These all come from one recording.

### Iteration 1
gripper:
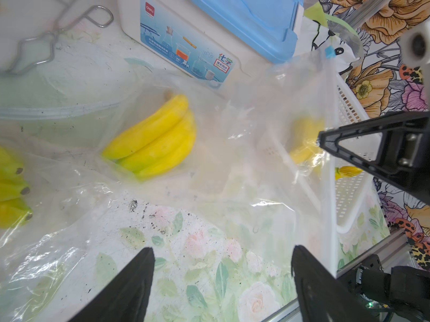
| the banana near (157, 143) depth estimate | 0.292m |
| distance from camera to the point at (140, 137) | 0.280m |
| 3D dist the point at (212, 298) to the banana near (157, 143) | 0.266m |
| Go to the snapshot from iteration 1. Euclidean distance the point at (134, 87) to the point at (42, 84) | 0.135m |

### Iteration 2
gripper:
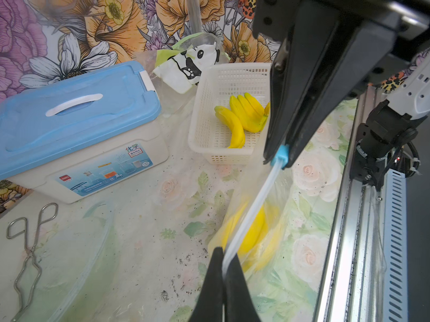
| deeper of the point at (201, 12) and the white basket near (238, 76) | The point at (201, 12) |
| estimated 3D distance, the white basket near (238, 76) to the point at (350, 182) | 0.452m |
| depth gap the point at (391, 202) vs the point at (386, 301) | 0.090m |

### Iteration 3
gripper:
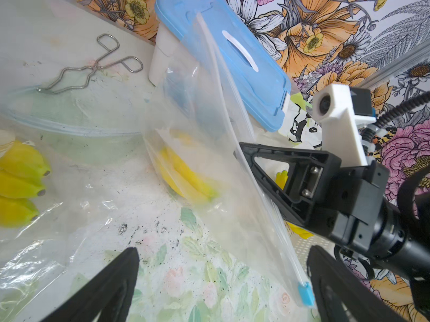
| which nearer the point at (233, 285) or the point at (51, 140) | The point at (51, 140) |

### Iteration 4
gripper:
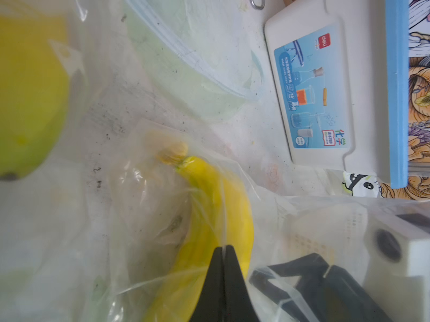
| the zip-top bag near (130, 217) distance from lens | 0.166m |
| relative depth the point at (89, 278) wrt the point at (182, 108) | -0.056m |
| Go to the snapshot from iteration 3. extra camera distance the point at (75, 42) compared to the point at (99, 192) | 0.081m |
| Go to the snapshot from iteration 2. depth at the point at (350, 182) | 0.438m |
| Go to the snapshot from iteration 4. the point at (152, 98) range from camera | 0.178m |
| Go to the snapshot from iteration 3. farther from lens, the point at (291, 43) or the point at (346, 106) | The point at (291, 43) |
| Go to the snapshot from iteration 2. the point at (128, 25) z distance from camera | 0.613m |
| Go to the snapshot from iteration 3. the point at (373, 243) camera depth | 0.154m |
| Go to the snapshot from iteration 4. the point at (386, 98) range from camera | 0.226m |
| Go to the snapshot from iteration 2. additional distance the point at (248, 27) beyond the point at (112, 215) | 0.266m |
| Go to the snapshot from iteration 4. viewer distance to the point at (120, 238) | 0.161m |
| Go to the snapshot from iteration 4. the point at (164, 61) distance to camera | 0.187m |
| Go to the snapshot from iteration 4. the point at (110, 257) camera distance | 0.156m |
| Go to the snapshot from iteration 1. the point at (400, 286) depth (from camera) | 0.368m |
